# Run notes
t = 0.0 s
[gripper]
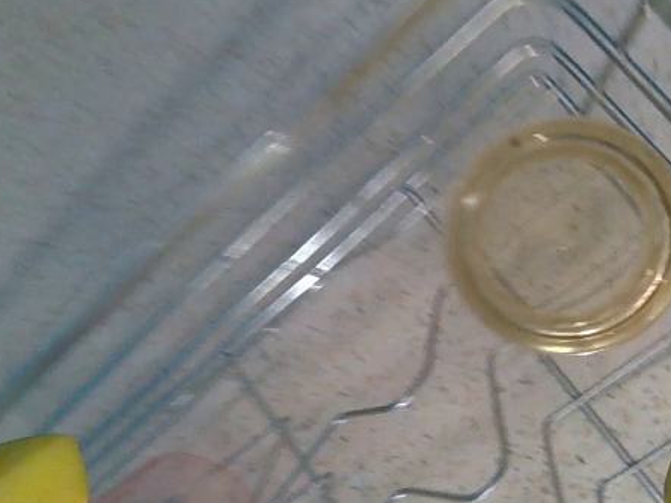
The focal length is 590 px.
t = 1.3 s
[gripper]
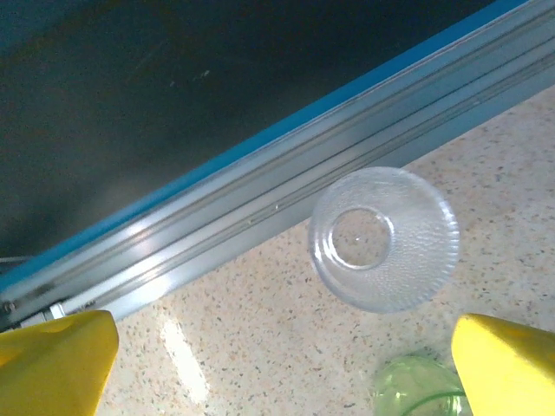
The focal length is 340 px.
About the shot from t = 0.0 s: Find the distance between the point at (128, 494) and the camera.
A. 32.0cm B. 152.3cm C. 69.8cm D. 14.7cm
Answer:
A. 32.0cm
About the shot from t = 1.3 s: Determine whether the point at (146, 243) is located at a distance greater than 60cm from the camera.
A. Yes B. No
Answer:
B. No
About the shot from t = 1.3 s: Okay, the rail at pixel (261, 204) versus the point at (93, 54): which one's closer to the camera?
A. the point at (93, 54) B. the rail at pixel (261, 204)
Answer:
A. the point at (93, 54)
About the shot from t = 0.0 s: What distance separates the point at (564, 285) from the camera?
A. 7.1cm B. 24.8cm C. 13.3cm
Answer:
C. 13.3cm
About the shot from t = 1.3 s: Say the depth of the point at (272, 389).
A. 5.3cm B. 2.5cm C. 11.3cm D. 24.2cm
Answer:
D. 24.2cm
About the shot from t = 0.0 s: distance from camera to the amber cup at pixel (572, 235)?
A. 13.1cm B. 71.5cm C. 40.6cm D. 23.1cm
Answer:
A. 13.1cm
